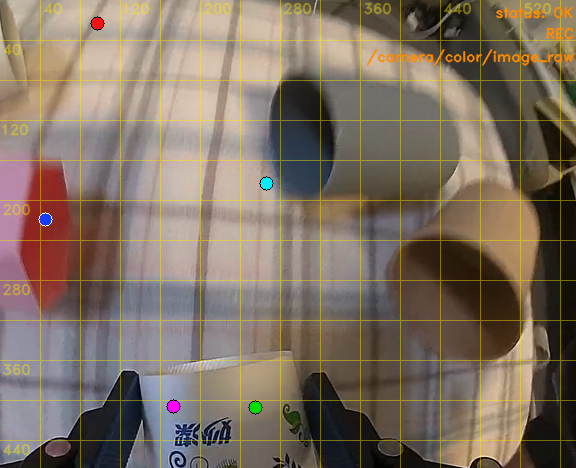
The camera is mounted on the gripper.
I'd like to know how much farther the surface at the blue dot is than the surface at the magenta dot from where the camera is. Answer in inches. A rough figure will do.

1 inch

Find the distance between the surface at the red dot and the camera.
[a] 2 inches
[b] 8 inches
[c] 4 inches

[b] 8 inches

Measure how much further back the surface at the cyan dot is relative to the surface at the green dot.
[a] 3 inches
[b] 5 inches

[b] 5 inches

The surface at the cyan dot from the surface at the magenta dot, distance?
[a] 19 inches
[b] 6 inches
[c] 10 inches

[b] 6 inches

